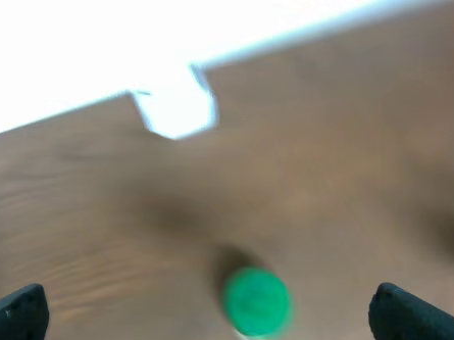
With the camera looking straight north, which compass direction, west or east, leads from the scanner @ column 174, row 107 toward the green lid @ column 257, row 302?
East.
A crop window is centered on the scanner @ column 174, row 107. To re-center it on the green lid @ column 257, row 302, which way should it slide, right or left?
Right.
